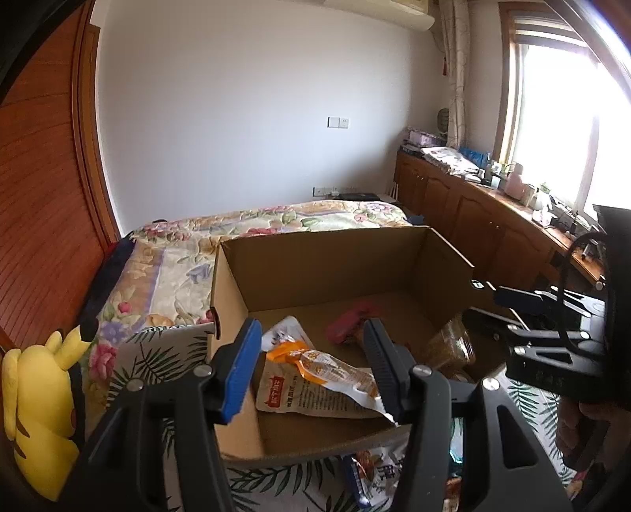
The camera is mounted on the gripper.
The photo places the cardboard box at column 323, row 272 at a depth of 34.2 centimeters.
Depth comparison of the red label at column 277, row 392 and the floral bed at column 276, row 221: the farther is the floral bed.
The 3D distance between the floral bed at column 276, row 221 and the cardboard box at column 323, row 272 comes to 83.9 centimeters.
From where the picture was taken, the orange-and-white snack packet at column 331, row 374 is about 22.8 centimeters away.
